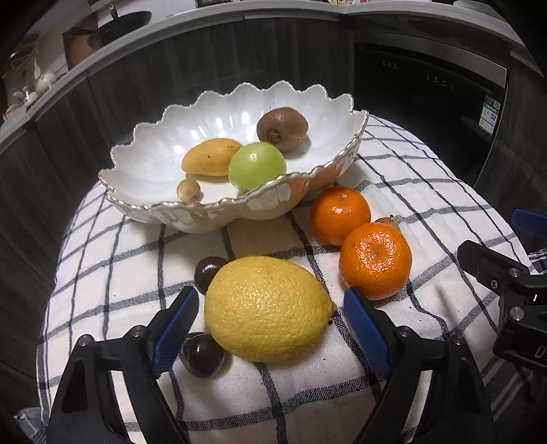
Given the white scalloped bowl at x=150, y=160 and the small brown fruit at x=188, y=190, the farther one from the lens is the white scalloped bowl.
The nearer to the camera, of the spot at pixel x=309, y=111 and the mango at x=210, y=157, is the mango at x=210, y=157.
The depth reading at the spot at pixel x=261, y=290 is 8.4 centimeters.
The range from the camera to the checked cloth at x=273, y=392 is 9.3 centimeters.
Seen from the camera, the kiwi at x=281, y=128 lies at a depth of 20.1 centimeters.
